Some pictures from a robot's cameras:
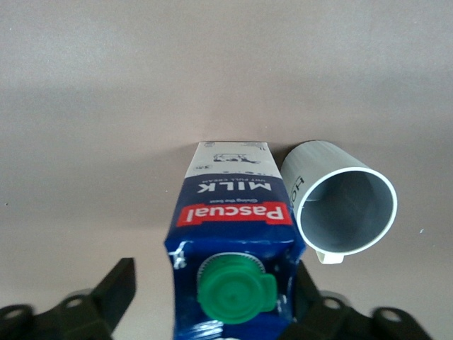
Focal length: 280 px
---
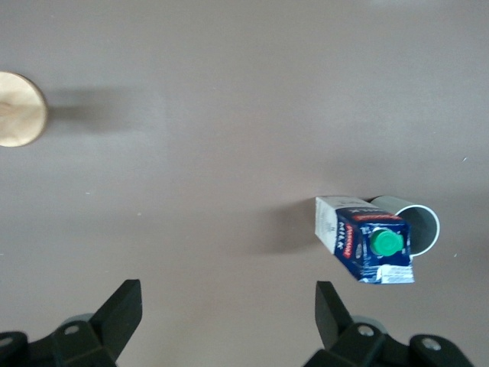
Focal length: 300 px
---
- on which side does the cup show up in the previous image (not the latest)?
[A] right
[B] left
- A
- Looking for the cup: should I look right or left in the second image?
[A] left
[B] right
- B
